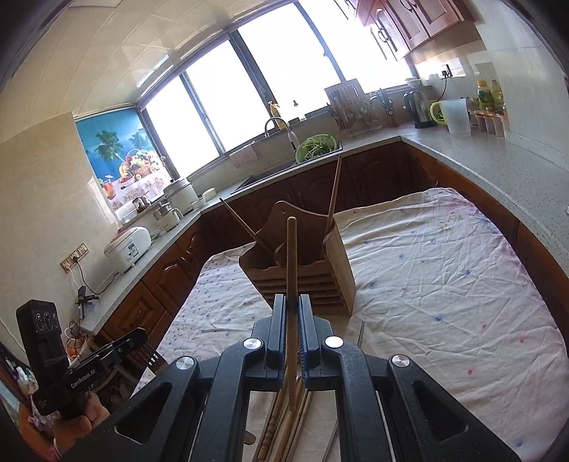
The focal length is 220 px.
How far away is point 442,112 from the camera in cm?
61.9

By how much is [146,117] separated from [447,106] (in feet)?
8.895

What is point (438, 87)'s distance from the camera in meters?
0.989

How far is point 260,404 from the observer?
0.246 metres

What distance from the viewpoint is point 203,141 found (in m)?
1.937

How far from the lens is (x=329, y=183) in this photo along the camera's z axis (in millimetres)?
1221

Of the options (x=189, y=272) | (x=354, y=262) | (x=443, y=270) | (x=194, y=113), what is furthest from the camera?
(x=194, y=113)

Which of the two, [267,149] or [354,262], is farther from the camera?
[267,149]

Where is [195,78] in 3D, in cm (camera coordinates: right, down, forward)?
(-94.0, -165.5, 156.9)

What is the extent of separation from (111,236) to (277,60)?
6.495 ft

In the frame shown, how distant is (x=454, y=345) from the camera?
0.629 ft

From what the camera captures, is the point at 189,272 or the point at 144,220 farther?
the point at 144,220

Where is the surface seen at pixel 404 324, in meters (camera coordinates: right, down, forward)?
(0.160, 0.113, 0.260)

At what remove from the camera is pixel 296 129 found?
1.559m

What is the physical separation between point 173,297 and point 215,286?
75.2 centimetres

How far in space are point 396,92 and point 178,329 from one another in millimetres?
1796

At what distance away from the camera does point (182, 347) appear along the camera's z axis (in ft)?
1.350

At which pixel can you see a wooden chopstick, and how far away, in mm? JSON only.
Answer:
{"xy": [292, 284], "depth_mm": 133}
